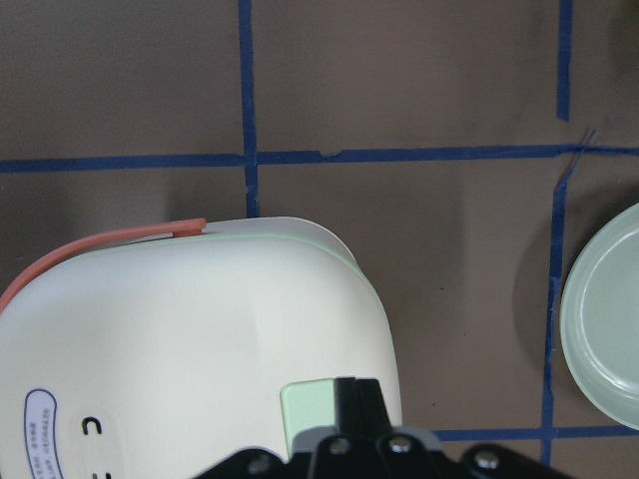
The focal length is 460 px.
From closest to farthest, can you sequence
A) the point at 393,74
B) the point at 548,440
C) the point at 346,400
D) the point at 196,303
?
the point at 346,400 < the point at 196,303 < the point at 393,74 < the point at 548,440

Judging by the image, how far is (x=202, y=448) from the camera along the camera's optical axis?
0.197 m

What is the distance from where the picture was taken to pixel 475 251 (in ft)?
1.218

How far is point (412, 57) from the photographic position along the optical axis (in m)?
0.350

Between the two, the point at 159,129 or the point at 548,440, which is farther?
the point at 548,440

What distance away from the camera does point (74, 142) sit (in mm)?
359

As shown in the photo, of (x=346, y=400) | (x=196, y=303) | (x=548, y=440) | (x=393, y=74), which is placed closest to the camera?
(x=346, y=400)

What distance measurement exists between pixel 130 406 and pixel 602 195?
0.363m

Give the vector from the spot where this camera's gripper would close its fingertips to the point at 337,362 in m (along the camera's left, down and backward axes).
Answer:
(0.006, -0.007, -0.033)

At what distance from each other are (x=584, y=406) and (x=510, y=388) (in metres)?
0.067

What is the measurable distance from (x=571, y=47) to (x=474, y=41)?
2.93 inches

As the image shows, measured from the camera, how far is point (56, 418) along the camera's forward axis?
0.637 ft

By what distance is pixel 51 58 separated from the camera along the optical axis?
34.9 centimetres

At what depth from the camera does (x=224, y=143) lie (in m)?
0.359

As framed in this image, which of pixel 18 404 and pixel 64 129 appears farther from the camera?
pixel 64 129

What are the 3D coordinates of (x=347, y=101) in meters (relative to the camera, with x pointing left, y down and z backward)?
(-0.017, -0.104, -0.355)

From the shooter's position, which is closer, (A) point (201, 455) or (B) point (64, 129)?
(A) point (201, 455)

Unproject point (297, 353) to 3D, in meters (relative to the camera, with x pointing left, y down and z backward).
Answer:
(0.012, 0.049, -0.192)

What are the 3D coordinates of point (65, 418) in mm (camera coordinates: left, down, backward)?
(110, 77, -194)

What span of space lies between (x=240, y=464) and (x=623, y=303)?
1.206 ft

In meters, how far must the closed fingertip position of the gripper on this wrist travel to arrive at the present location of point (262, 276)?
0.066

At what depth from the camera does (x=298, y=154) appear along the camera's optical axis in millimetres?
360

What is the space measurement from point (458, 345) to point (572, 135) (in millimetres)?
190

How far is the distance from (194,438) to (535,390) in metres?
0.305

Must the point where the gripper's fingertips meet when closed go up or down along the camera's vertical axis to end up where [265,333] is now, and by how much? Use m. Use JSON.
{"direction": "up", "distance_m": 0.020}

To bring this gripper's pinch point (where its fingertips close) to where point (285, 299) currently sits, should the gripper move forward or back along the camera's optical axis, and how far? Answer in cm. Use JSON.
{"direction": "forward", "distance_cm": 3.3}

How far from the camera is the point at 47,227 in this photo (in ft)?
1.208
